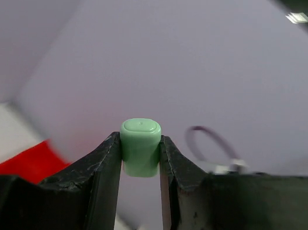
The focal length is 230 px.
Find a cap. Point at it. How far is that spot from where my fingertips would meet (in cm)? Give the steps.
Where the fingertips would meet: pixel (140, 139), depth ≈ 14.9 cm
Cap: pixel (140, 147), depth ≈ 12.6 cm
Forward = object depth - fingertip depth = 12.6 - 14.9 = -2.3 cm
Right of the fingertips ≈ 0.1 cm
Down from the fingertips ≈ 0.2 cm
Distance = sqrt(forward^2 + right^2 + down^2) = sqrt((-2.3)^2 + 0.1^2 + 0.2^2) = 2.3 cm
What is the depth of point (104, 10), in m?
0.765
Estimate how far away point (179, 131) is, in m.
0.773
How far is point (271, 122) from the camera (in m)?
0.697
